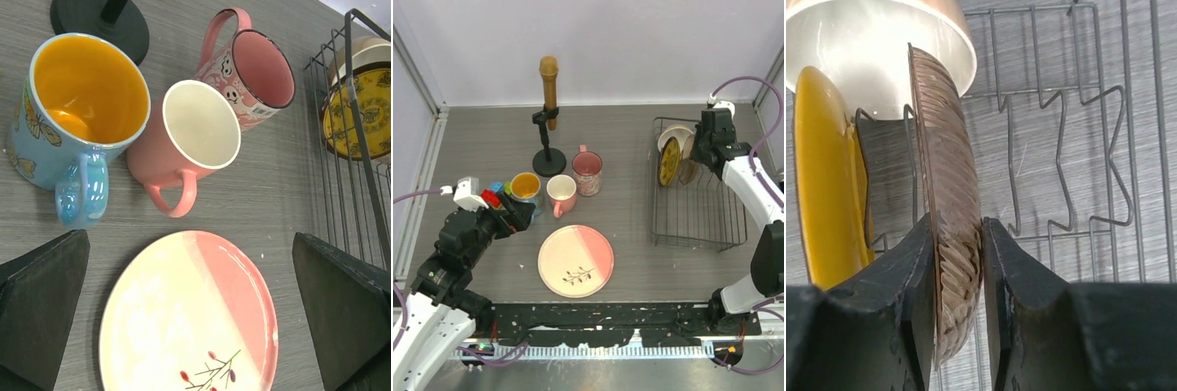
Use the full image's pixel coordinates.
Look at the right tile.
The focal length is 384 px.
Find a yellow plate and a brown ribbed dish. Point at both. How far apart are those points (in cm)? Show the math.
Yellow plate: pixel (822, 188), depth ~ 15.0 cm
Brown ribbed dish: pixel (944, 126), depth ~ 13.5 cm
Offset across the image ~ 5.4 cm
Depth offset = 15.0 - 13.5 = 1.5 cm
Total distance = sqrt(offset across the image**2 + depth offset**2) = sqrt(5.4**2 + 1.5**2) = 5.6 cm
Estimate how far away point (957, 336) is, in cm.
12.2
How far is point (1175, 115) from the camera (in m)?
0.298
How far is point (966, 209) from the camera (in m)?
0.129
